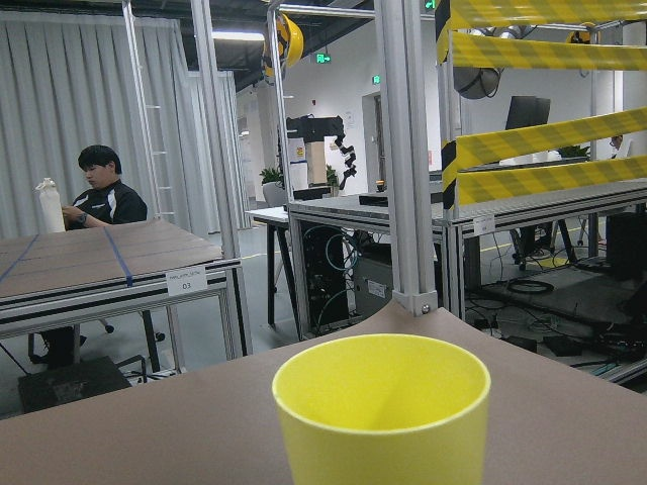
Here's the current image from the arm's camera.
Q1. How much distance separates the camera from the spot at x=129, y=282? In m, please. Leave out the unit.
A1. 0.967

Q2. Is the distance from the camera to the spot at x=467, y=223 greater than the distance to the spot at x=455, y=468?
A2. Yes

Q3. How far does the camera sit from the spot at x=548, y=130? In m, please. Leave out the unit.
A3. 1.518

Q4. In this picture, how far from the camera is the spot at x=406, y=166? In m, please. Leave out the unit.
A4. 0.511

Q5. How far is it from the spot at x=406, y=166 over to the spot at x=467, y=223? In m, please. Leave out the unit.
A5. 0.892

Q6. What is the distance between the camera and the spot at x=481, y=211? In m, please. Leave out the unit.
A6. 1.413

